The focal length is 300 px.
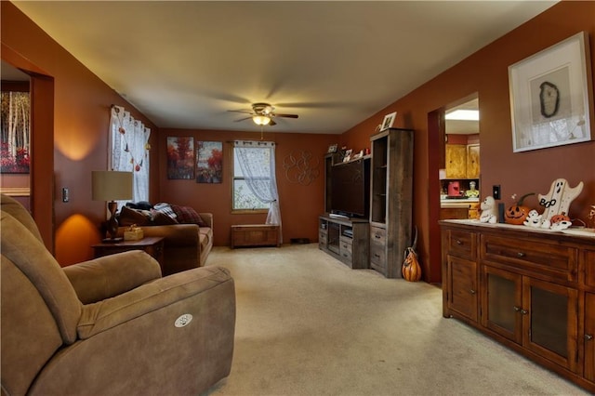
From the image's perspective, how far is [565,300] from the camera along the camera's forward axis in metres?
1.71

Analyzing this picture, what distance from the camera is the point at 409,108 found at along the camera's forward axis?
4.03 meters

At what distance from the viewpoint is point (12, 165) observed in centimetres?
312

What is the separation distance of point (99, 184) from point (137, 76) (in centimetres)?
137

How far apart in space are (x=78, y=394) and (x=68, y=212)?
232cm

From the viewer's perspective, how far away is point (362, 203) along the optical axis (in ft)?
15.2

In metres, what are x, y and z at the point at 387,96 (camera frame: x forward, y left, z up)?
(4.17, -1.24, 1.40)

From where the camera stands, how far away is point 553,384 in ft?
5.57

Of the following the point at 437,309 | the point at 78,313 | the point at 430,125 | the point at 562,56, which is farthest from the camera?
the point at 430,125

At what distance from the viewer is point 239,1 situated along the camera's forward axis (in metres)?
2.08

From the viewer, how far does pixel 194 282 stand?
145 centimetres

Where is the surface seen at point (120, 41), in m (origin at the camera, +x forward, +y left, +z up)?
(2.62, 1.53, 1.36)

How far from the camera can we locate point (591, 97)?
1919 mm

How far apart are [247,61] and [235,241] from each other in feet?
12.1

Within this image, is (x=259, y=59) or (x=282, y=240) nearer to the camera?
(x=259, y=59)

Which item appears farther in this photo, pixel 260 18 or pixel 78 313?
pixel 260 18

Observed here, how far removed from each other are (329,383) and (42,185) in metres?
2.76

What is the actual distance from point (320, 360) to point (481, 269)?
1368 mm

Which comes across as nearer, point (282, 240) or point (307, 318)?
point (307, 318)

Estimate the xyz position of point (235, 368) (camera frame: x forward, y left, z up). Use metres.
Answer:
(1.86, 0.38, -1.05)

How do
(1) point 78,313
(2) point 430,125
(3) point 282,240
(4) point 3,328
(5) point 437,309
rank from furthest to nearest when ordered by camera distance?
(3) point 282,240, (2) point 430,125, (5) point 437,309, (1) point 78,313, (4) point 3,328

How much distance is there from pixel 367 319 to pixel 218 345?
1477 mm

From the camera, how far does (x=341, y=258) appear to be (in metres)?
4.80
